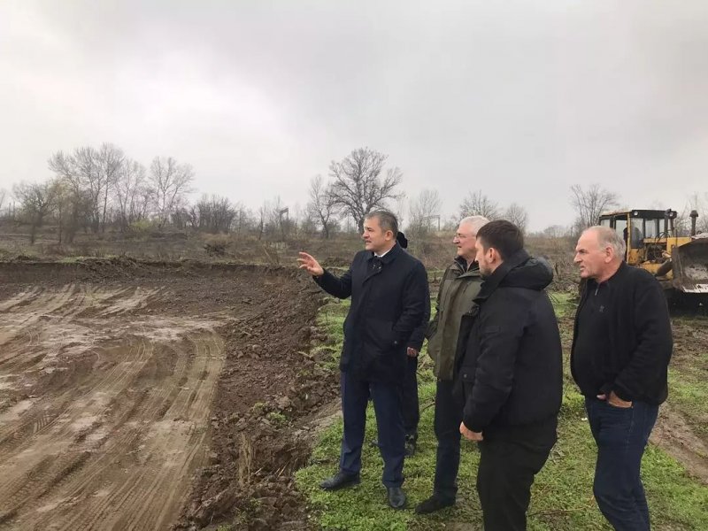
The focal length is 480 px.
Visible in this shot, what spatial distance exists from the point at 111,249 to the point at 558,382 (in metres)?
32.6

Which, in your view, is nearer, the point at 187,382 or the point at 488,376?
the point at 488,376

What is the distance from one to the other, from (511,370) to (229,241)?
34.0 m

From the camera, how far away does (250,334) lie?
11.1 metres

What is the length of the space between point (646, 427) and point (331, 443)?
275cm

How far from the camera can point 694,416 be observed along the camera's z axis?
5254 mm

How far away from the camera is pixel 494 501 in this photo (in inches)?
91.7

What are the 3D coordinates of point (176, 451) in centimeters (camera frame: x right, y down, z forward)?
(-193, 202, 525)

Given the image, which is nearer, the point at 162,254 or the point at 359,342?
the point at 359,342

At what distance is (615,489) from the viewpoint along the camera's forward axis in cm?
247

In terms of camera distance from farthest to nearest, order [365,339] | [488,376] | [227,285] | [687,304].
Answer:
[227,285] → [687,304] → [365,339] → [488,376]

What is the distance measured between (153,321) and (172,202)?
49.4 m

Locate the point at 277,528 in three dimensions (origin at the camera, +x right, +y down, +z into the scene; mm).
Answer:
(-511, 1758, 3227)

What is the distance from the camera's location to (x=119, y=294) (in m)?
17.9

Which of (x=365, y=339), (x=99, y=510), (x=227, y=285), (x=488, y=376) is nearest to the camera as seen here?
(x=488, y=376)

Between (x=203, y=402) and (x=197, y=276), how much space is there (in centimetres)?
1789

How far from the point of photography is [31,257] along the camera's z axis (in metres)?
23.1

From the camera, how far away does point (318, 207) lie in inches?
2114

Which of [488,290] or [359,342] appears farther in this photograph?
[359,342]

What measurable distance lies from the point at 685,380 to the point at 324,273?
5.75m

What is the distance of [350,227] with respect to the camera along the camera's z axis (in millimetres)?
52781

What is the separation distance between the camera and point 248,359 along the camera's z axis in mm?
9117

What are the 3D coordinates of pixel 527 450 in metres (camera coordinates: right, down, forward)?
(0.82, 0.88, 2.28)
